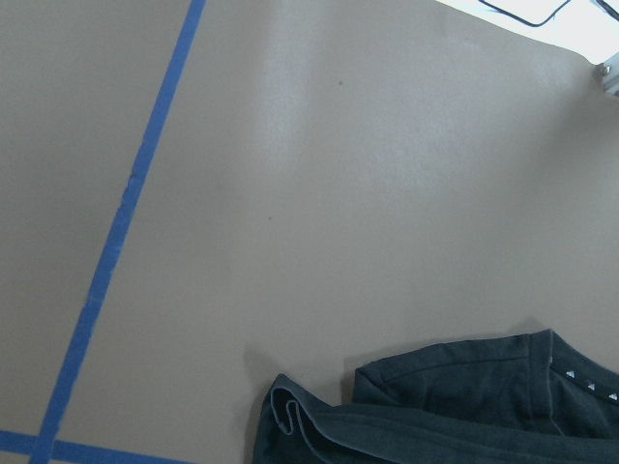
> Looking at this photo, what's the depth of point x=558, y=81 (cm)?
41.5 centimetres.
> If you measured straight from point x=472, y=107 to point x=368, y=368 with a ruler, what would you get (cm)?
23.6 centimetres.
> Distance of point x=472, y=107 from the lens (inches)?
15.0 inches.
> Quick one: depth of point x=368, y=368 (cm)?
29.6 centimetres.
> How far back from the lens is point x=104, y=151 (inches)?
11.5 inches.
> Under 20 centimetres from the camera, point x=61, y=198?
No.
